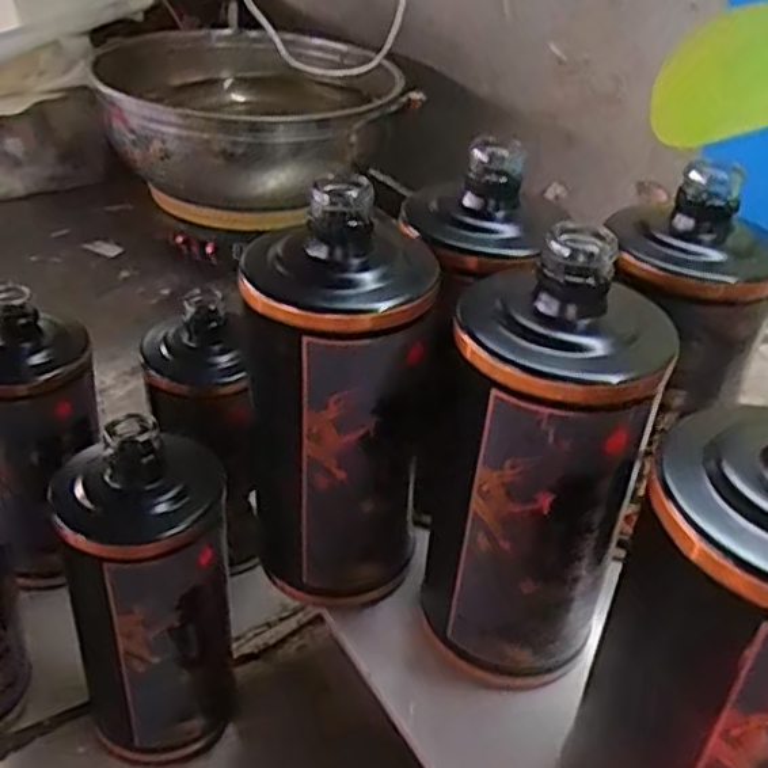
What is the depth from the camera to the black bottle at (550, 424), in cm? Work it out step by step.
Edges: (600, 226), (462, 662)
True size across the line of sight ≈ 18.8 cm
Size in the image = √((600 − 462)² + (662 − 226)²) = 457 px
Focal length ≈ 790 px
Depth = focal length × true size ÷ size in the image = 790 × 18.8 ÷ 457 = 32.5 cm
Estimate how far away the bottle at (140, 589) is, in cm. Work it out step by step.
Edges: (133, 413), (149, 765)
True size across the line of sight ≈ 18.2 cm
Size in the image = √((149 − 133)² + (765 − 413)²) = 352 px
Depth = focal length × true size ÷ size in the image = 790 × 18.2 ÷ 352 = 40.8 cm
